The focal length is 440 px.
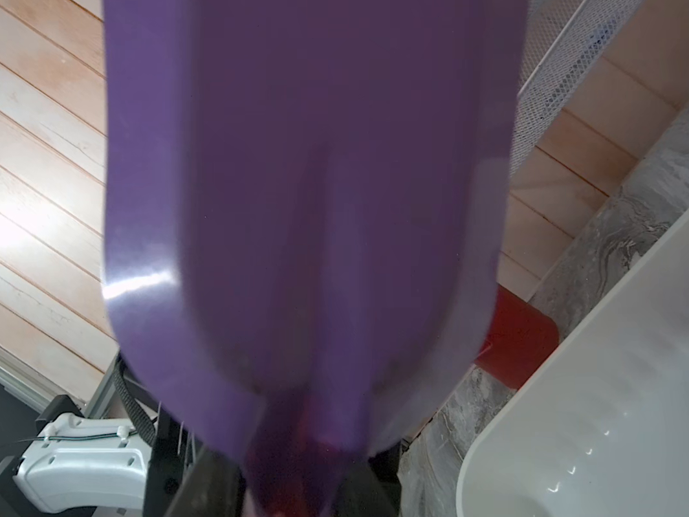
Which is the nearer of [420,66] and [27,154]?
[420,66]

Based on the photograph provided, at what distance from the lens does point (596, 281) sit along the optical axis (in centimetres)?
50.8

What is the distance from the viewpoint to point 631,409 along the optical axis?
0.394m

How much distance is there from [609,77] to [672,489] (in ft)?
1.429

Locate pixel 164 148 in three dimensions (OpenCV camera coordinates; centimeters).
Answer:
(-2.5, -1.4, 5.5)

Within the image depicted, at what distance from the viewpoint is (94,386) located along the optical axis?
2.350ft

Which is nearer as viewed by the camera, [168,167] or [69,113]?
[168,167]

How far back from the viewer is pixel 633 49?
1.847 feet

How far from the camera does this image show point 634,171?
21.38 inches

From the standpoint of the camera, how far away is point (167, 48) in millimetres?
52

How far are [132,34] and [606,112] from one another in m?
0.659

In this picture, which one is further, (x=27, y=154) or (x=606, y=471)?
(x=27, y=154)

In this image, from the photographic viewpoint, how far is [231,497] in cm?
7.1

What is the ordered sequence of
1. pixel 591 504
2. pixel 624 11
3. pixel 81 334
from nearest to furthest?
pixel 591 504, pixel 624 11, pixel 81 334

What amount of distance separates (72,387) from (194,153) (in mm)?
833

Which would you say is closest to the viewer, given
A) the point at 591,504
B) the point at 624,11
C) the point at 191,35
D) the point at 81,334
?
the point at 191,35

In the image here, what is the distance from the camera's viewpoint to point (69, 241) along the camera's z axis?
647 mm

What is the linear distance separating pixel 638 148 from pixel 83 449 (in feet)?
2.271

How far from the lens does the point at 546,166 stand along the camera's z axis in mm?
610

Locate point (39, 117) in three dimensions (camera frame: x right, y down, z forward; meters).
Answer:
(-0.473, -0.202, 0.595)

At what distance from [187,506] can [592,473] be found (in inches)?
16.09

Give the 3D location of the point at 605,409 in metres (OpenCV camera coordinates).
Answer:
(0.203, 0.110, 0.393)

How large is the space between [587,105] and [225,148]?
0.644 meters
